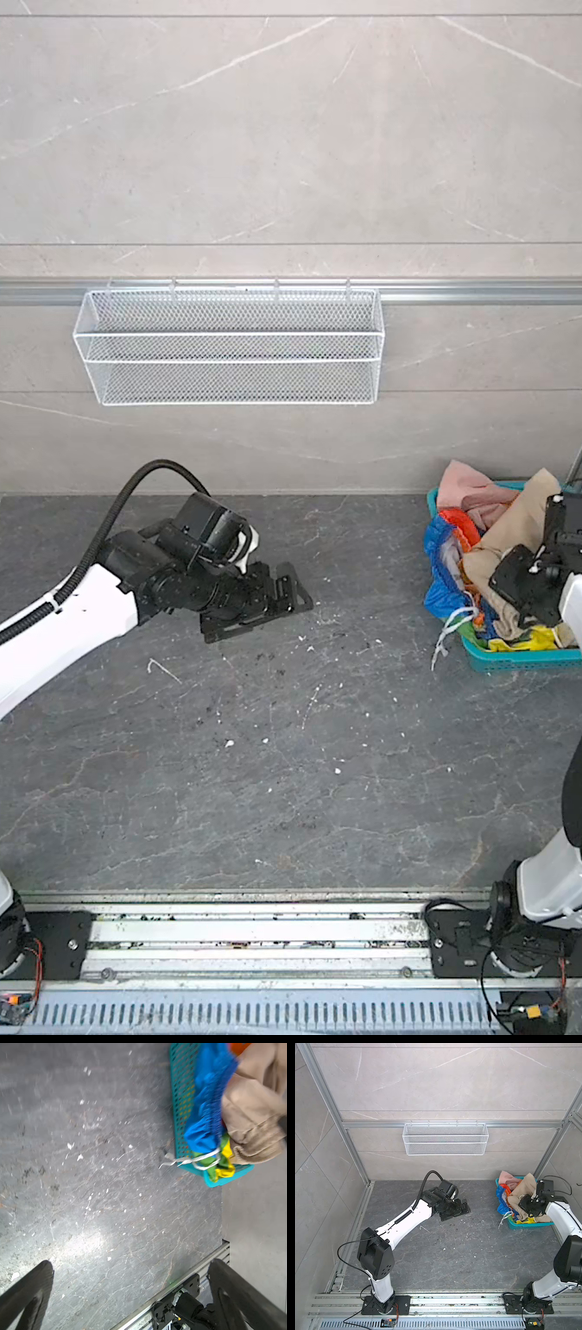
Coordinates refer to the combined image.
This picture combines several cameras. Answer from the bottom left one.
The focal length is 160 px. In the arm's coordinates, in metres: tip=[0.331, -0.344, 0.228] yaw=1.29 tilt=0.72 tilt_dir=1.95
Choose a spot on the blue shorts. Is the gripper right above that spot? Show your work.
Blue shorts: at (208, 1105)
Going straight down, the gripper lands at: (56, 1207)
Offset right in the picture ≈ 0.215 m
Offset up in the picture ≈ 0.160 m
Picture right, in the arm's axes = (cos(yaw), sin(yaw)) = (cos(1.29), sin(1.29)) = (0.277, 0.961)
Picture up, in the arm's axes = (-sin(yaw), cos(yaw)) = (-0.961, 0.277)
Move = offset right × picture right + offset up × picture up = 0.215 × (0.277, 0.961) + 0.160 × (-0.961, 0.277) = (-0.094, 0.251) m
Target = tip + move = (0.331, -0.344) + (-0.094, 0.251) = (0.237, -0.093) m
Distance to move = √((-0.094)² + 0.251²) = 0.268 m
Lined up (within 0.02 m)? 0.268 ≥ 0.02, so no
